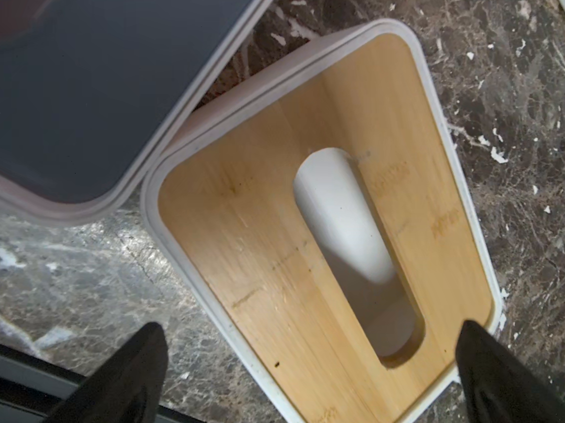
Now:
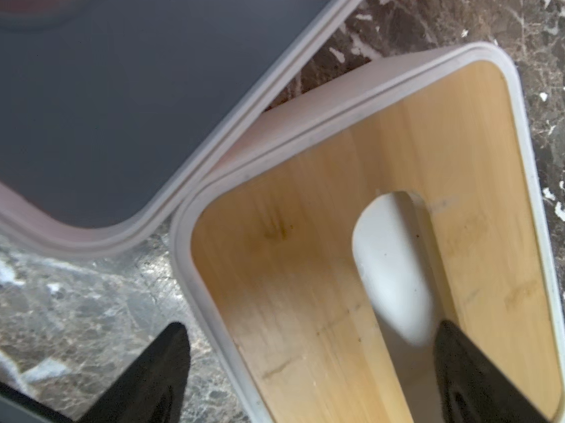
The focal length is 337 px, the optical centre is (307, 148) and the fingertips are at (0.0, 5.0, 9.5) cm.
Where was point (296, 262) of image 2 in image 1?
[248, 213]
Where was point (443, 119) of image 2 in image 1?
[358, 85]
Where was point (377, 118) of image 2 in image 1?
[301, 91]
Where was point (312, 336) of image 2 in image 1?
[269, 271]
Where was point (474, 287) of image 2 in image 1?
[403, 220]
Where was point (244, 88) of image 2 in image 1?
[190, 76]
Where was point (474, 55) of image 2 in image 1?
[378, 29]
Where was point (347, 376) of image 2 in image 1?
[302, 300]
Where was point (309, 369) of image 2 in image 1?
[270, 297]
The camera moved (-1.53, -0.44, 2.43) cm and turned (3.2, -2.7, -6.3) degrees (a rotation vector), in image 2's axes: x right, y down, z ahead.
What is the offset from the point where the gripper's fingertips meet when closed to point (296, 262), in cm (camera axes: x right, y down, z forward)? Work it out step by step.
In image 1: (248, 213)
Lens distortion: small
Corrected for the turn = (248, 213) rotated by (-3.2, 2.7, 6.3) degrees = (256, 226)
Disparity in x = 256 - 296 = -40 px
Pixels from centre = 256 - 307 = -51 px
Depth = (focal length * move right - pixels from centre * move ahead) / disparity = (337 * (-1.53) - (-51) * 2.43) / (-40) = (-515.61 - (-123.93)) / (-40) = -391.68 / (-40) = 9.8 cm
Right of the camera ~ -0.3 cm
Down from the camera ~ 3.1 cm
From the fingertips = (right, down, depth) - fingertips = (-0.3, 3.1, 9.8) - (0.0, 5.0, 9.5) = (-0.3, -1.9, 0.3) cm
If I closed now, would that point be between the fingertips? maybe
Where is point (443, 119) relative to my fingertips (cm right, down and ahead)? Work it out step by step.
In image 1: (358, 85)
Lens distortion: small
Corrected for the turn = (358, 85) rotated by (-3.2, 2.7, 6.3) degrees = (379, 111)
Disparity in x = 379 - 443 = -64 px
Pixels from centre = 379 - 307 = 72 px
Depth = (focal length * move right - pixels from centre * move ahead) / disparity = (337 * (-1.53) - 72 * 2.43) / (-64) = (-515.61 - 174.96) / (-64) = -690.57 / (-64) = 10.8 cm
Right of the camera = (x - centre x) * depth / focal length = (443 - 307) * 10.8 / 337 = 4.4 cm
Down from the camera = (y - centre y) * depth / focal length = (119 - 148) * 10.8 / 337 = -0.9 cm
From the fingertips = (right, down, depth) - fingertips = (4.4, -0.9, 10.8) - (0.0, 5.0, 9.5) = (4.4, -5.9, 1.3) cm
If I closed now, would that point be between the fingertips? no
